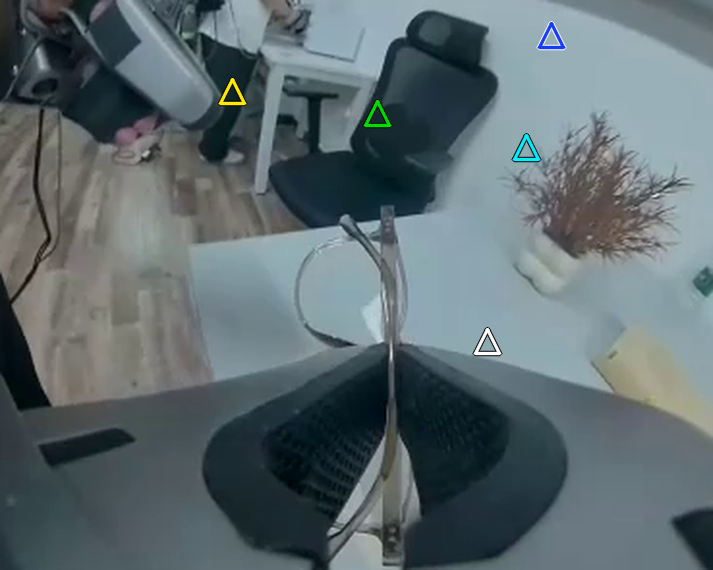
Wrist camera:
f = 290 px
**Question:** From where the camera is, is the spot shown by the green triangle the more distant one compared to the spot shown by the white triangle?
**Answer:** Yes.

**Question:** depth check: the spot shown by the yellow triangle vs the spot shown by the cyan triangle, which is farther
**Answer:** spot shown by the yellow triangle

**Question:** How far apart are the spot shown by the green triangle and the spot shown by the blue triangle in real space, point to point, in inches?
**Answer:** 30.4

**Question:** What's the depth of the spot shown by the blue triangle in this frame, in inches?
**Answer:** 23.3

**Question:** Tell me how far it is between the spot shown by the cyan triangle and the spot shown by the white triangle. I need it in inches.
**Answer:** 33.2

